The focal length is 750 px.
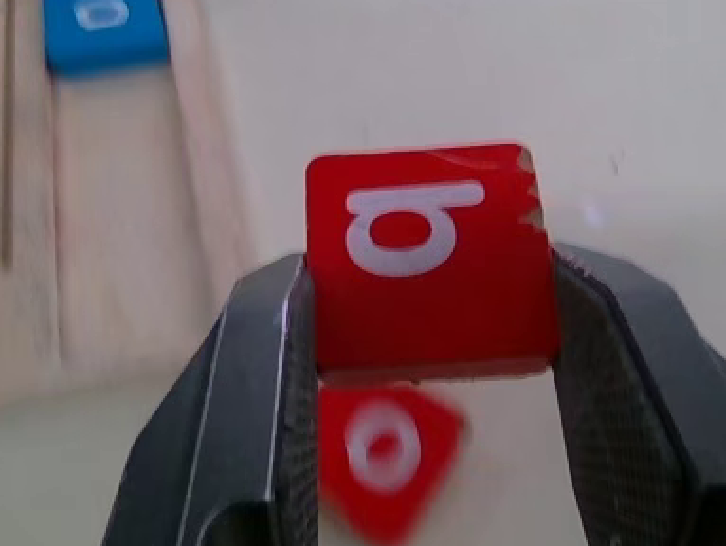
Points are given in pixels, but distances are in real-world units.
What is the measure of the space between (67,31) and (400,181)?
14.7 cm

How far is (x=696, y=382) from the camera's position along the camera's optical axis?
2.57 inches

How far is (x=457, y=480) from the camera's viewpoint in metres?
0.137

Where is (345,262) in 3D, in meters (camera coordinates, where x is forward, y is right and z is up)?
(0.098, -0.002, 0.001)

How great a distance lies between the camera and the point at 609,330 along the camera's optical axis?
73mm

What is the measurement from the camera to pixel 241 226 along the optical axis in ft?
0.564

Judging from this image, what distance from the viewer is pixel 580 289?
8.3 cm

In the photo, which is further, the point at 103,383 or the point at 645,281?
the point at 103,383

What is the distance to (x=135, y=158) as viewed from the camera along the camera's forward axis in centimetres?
18.7

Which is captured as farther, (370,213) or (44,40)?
(44,40)

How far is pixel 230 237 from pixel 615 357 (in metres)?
0.115

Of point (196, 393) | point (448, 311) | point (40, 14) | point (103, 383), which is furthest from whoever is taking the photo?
point (40, 14)

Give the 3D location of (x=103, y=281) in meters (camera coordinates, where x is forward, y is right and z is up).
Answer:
(0.168, -0.059, -0.002)

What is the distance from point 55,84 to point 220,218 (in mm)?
69

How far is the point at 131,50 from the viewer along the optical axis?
0.667ft

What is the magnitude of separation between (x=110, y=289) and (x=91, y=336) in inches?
0.50

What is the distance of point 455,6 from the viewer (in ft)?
0.718

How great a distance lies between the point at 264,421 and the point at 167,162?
0.134m

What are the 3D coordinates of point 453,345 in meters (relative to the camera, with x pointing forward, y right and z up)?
(0.093, 0.011, -0.009)

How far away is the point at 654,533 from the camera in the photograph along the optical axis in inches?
2.49

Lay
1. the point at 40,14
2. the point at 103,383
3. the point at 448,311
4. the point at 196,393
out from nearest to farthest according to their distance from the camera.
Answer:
the point at 196,393, the point at 448,311, the point at 103,383, the point at 40,14

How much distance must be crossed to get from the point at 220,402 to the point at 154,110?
0.482 feet

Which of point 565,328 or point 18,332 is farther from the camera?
point 18,332
